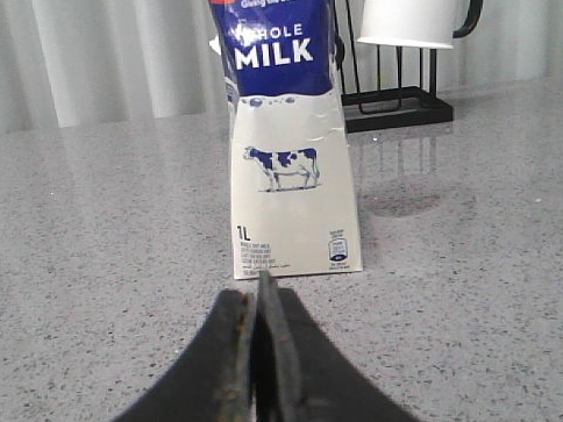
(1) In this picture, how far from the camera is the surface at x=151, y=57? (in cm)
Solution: 74.4 centimeters
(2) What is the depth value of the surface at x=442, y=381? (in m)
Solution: 0.243 meters
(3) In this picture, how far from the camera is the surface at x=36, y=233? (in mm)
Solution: 431 millimeters
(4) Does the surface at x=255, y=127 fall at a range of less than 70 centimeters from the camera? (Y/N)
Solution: Y
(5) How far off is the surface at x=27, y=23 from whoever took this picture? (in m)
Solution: 0.720 meters
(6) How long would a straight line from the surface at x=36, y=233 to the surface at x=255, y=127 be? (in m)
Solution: 0.236 meters
